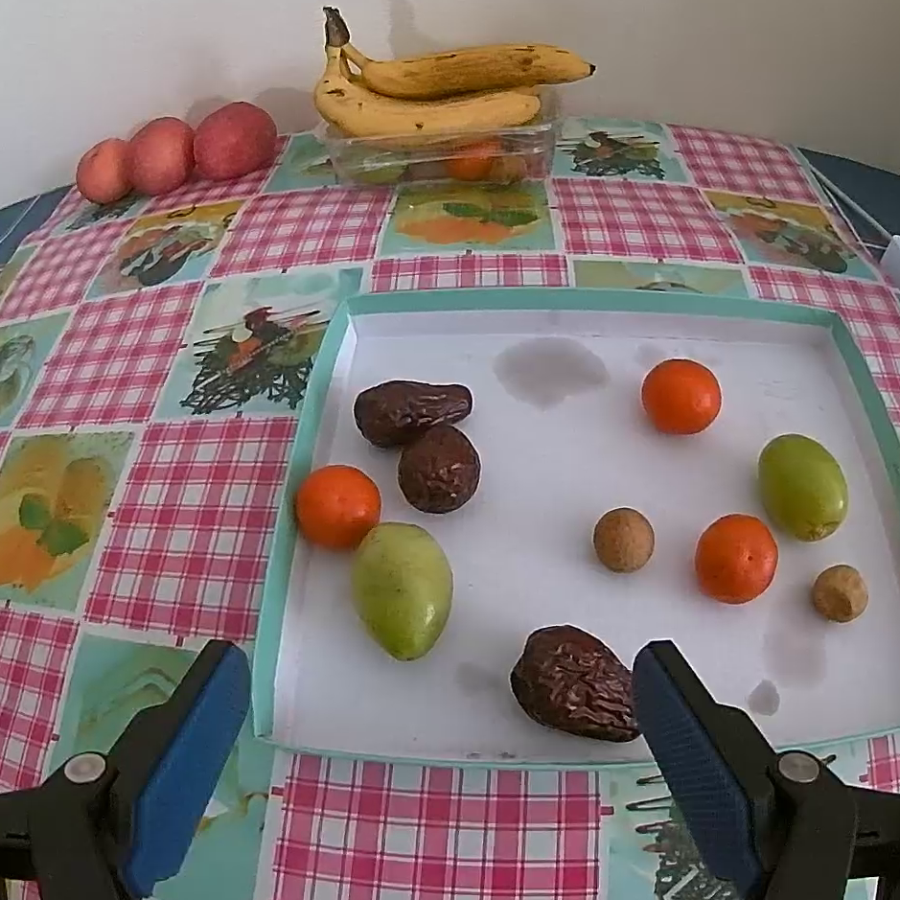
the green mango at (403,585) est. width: 1.4 inches
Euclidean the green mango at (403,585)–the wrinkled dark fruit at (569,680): 2.6 inches
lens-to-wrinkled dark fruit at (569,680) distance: 7.4 inches
